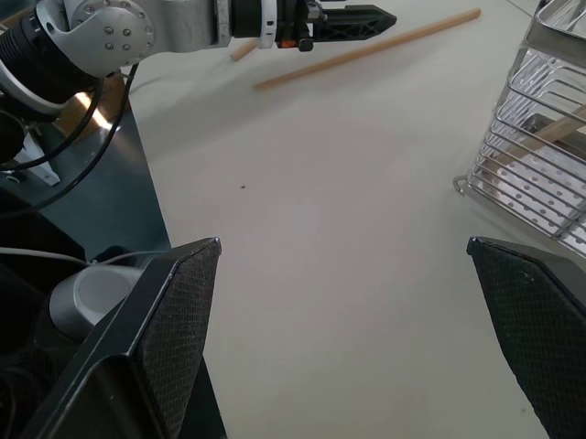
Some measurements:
I'm trying to tell which is farther from the camera, pixel (543, 354) or pixel (252, 107).
Pixel (252, 107)
How much farther from the viewer is pixel (345, 58) than pixel (507, 262)? Roughly is fine. Spell it out.
Twenty-eight centimetres
Give me the depth of pixel (35, 81). Roughly is fine. Spell it out.
Twenty-eight centimetres
what depth is pixel (496, 308) at
Roughly is fine. Spell it out.
Nine centimetres
Using depth, how far is pixel (345, 58) from pixel (507, 262)? Roughly is fine. Spell it out.
Thirty-three centimetres
how far away is pixel (543, 354) from pixel (35, 81)
Roughly is fine. Spell it out.
Thirty-five centimetres
